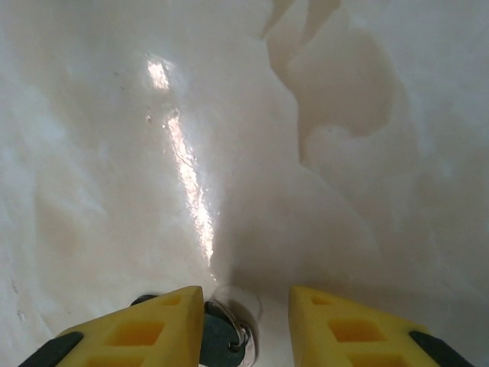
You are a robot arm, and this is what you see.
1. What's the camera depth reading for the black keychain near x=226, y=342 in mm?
101 millimetres.
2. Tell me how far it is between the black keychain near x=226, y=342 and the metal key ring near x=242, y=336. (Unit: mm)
6 millimetres.
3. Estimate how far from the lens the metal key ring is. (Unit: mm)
101 millimetres.
